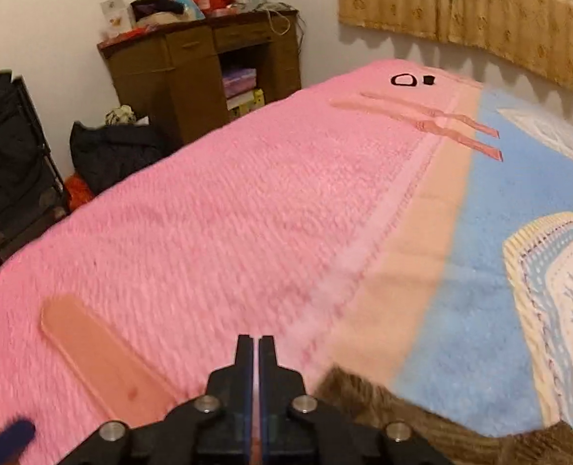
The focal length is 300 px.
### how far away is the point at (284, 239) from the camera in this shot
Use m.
0.215 metres

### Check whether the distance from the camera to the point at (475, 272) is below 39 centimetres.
Yes

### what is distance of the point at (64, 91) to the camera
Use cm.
113.7 centimetres

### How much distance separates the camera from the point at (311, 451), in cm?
6.0 centimetres

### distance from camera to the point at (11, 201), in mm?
919 millimetres

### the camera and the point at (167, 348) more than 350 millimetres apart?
No

